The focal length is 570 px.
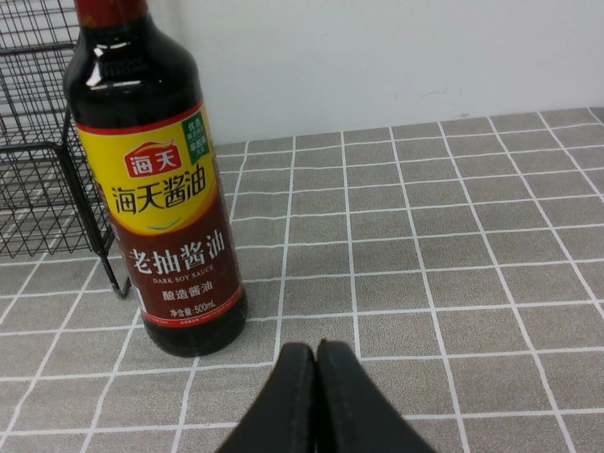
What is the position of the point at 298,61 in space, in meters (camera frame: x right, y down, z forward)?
(-0.003, -0.155, 0.542)

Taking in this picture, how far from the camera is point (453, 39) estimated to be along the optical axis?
1.723 feet

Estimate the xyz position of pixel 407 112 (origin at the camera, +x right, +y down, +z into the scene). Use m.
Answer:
(0.104, -0.112, 0.568)

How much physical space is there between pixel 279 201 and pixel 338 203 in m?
0.051

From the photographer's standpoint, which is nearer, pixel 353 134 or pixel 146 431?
pixel 146 431

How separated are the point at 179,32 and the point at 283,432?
0.508m

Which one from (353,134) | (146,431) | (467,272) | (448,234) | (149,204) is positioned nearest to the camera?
(149,204)

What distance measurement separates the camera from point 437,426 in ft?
0.931

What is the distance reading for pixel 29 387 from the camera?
1.094 ft

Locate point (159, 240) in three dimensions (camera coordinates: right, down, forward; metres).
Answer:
(-0.070, 0.007, 0.278)

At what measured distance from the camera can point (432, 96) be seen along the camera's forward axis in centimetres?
55.8

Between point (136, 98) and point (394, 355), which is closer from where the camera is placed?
point (136, 98)

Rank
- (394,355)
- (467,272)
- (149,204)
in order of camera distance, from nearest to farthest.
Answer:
(149,204) < (394,355) < (467,272)

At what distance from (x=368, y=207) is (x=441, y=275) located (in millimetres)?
100

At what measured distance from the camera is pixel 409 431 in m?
0.081

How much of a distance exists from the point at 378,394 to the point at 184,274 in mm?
215

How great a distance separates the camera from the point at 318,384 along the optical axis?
0.097 m

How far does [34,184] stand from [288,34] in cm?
28.1

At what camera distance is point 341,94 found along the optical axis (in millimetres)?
559

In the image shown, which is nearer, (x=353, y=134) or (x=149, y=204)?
(x=149, y=204)

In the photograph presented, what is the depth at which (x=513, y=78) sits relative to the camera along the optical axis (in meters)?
0.545

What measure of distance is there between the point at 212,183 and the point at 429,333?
15.5 cm

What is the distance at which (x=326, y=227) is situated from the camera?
1.447 ft
